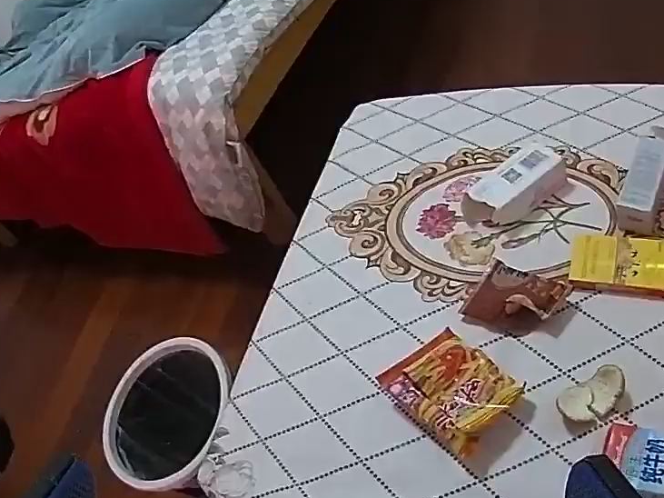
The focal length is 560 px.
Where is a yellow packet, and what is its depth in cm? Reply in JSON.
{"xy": [624, 265], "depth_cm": 44.2}
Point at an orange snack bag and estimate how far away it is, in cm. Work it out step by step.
Position in the image: (451, 393)
Edge pixels: (416, 425), (483, 351)
Size in pixels = sqrt((483 - 416)**2 + (425 - 351)**2) = 100 px
Physical size ~ 8.1 cm
Distance from the camera = focal length * physical size / size in pixels = 560 * 8.1 / 100 = 45.4 cm
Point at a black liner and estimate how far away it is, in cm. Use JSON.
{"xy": [165, 411], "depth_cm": 91.7}
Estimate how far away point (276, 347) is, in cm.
56.1
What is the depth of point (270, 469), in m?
0.484
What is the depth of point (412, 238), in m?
0.571
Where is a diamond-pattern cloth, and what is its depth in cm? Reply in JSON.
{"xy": [354, 482], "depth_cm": 44.7}
